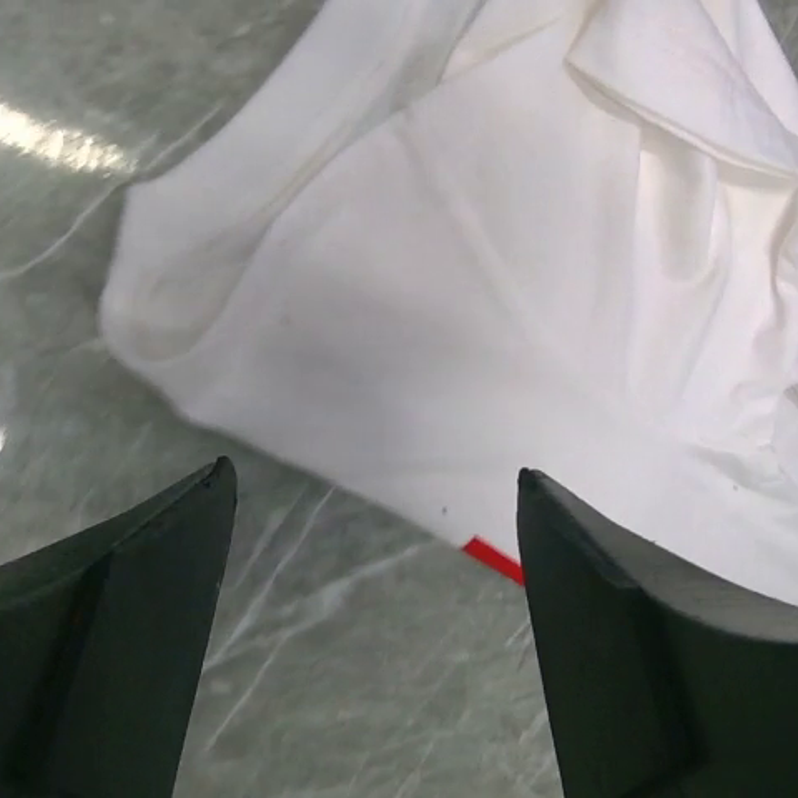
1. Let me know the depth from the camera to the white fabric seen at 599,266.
277 mm
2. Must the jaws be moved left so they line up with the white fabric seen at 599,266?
No
